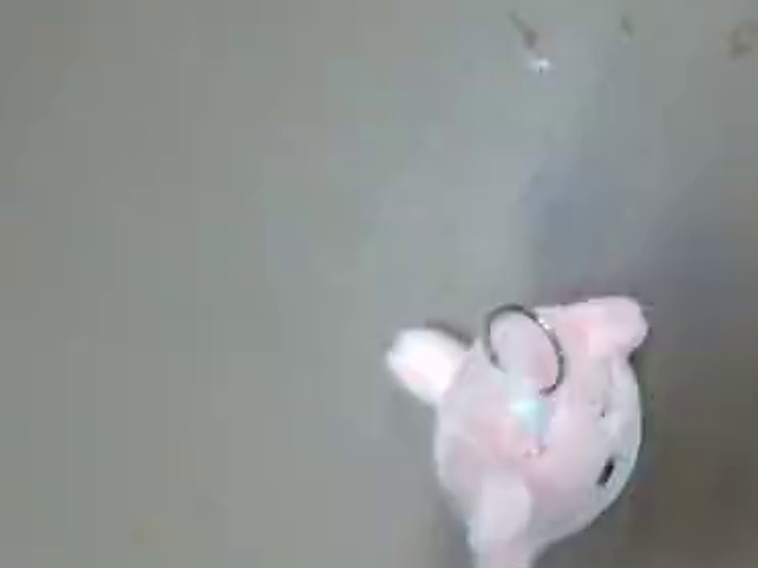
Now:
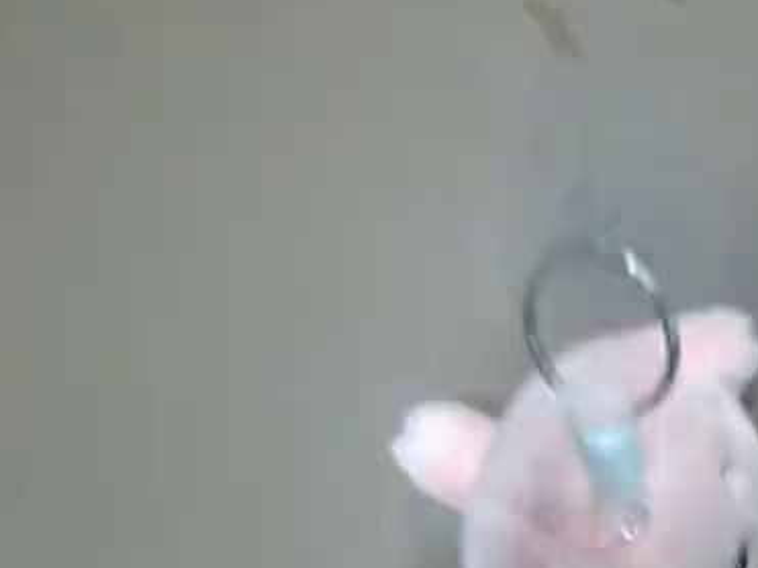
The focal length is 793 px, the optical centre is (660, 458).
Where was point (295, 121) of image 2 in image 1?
[328, 99]
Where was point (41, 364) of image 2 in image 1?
[126, 263]
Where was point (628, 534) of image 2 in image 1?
[535, 451]
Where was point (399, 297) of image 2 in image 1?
[399, 246]
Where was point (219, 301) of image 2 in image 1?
[263, 232]
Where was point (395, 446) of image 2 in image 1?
[389, 358]
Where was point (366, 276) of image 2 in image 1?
[376, 228]
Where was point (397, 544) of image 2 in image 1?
[384, 426]
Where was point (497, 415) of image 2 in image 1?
[464, 343]
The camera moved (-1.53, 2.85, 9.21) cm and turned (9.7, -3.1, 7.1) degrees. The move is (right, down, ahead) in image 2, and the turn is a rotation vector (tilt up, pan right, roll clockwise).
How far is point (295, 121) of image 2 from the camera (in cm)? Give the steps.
In image 1: (328, 99)
Lens distortion: small
With the camera's turn undone = (328, 99) rotated by (-9.7, 3.1, -7.1) degrees = (363, 293)
Parallax in y = 293 - 121 = 172 px
Pixels from centre = 293 - 458 = -165 px
Depth = (focal length * move down - pixels from centre * move ahead) / parallax = (793 * 2.85 - (-165) * 9.21) / 172 = (2260.05 - (-1519.65)) / 172 = 3779.7 / 172 = 22.0 cm
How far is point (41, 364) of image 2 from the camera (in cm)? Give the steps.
In image 1: (126, 263)
Lens distortion: small
With the camera's turn undone = (126, 263) rotated by (-9.7, 3.1, -7.1) degrees = (185, 466)
Parallax in x = 185 - 41 = 144 px
Pixels from centre = 185 - 660 = -475 px
Depth = (focal length * move right - pixels from centre * move ahead) / parallax = (793 * (-1.53) - (-475) * 9.21) / 144 = (-1213.29 - (-4374.75)) / 144 = 3161.46 / 144 = 22.0 cm
